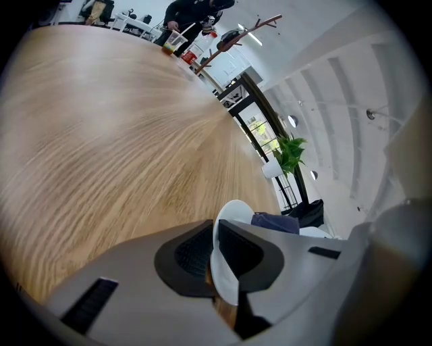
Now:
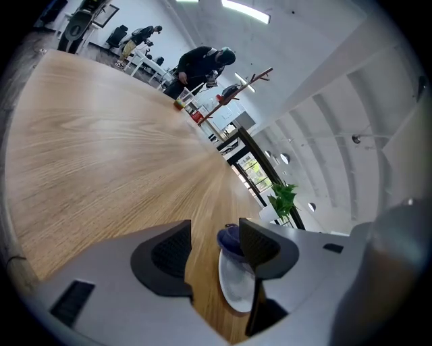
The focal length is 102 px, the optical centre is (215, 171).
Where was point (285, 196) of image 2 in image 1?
[291, 151]
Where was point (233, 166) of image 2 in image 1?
[235, 118]
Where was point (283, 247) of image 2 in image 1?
on the gripper
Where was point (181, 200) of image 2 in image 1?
[154, 121]
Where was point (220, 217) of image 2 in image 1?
[212, 154]
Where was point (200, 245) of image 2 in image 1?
[175, 178]
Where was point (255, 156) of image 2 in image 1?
[260, 107]
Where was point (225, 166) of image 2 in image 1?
[224, 113]
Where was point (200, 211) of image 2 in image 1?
[181, 139]
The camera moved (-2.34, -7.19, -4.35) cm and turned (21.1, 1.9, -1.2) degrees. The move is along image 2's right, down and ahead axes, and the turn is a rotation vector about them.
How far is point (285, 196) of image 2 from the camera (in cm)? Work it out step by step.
Match in image 1: (291, 151)
Lens distortion: too large to triangulate
Depth by eye ≈ 50.2 cm
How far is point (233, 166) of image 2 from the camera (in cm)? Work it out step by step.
Match in image 1: (235, 118)
Lens distortion: small
Corrected for the turn = (235, 118) rotated by (-21.1, -1.9, 1.2) degrees = (230, 160)
Disparity in y = 160 - 166 = -6 px, too small to triangulate
Depth by eye ≈ 87.6 cm
